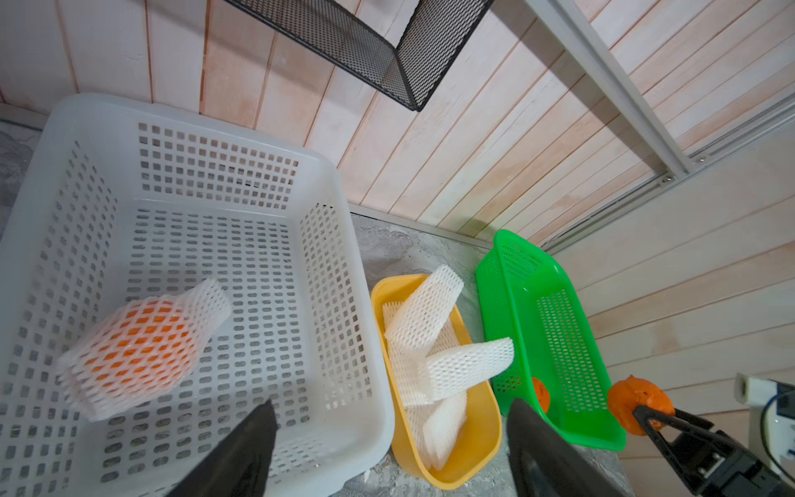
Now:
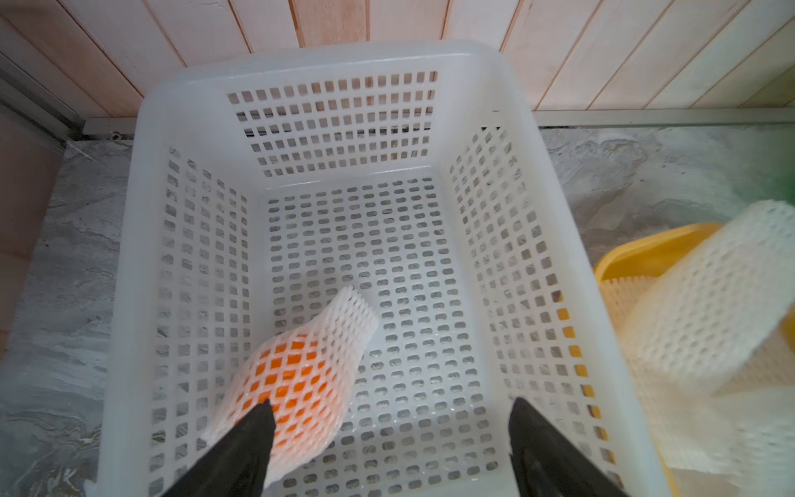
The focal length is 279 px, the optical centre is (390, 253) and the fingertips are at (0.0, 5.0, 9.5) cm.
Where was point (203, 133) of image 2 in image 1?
[103, 140]
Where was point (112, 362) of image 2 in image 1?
out of view
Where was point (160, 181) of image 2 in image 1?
[62, 160]
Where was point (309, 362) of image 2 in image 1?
[171, 323]
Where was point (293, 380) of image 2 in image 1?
[153, 333]
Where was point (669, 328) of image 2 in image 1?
[406, 322]
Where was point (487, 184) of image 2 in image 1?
[322, 239]
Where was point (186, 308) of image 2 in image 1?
[54, 275]
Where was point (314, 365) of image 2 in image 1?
[173, 326]
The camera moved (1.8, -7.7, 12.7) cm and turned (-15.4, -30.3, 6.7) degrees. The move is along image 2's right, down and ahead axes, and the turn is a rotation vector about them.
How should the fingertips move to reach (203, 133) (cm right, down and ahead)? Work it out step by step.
In image 1: (103, 140)
Lens distortion: small
With the camera's turn undone = (103, 140) rotated by (15.4, 30.3, -6.7) degrees = (286, 114)
Disparity in x = 286 - 203 = 83 px
Pixels from centre = 286 - 390 = -104 px
Depth = (focal length * move right - pixels from centre * move ahead) / disparity = (279 * 1.8 - (-104) * 12.7) / 83 = (502.2 - (-1320.8)) / 83 = 1823 / 83 = 22.0 cm
Right of the camera ≈ -14.8 cm
Down from the camera ≈ -8.9 cm
Offset = (right, down, depth) - fingertips = (-14.8, -8.9, 22.0) - (0.0, 5.0, 9.5) = (-14.8, -13.9, 12.5) cm
Would closing now pinch that exact spot? no
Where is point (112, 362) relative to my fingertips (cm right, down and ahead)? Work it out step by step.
In image 1: out of view, so can't triangulate
Estimated depth ≈ 14.4 cm
Right of the camera ≈ -14.4 cm
Down from the camera ≈ 5.3 cm
Offset = (right, down, depth) - fingertips = (-14.4, 5.3, 14.4) - (0.0, 5.0, 9.5) = (-14.4, 0.3, 4.9) cm
Would closing now pinch that exact spot? no
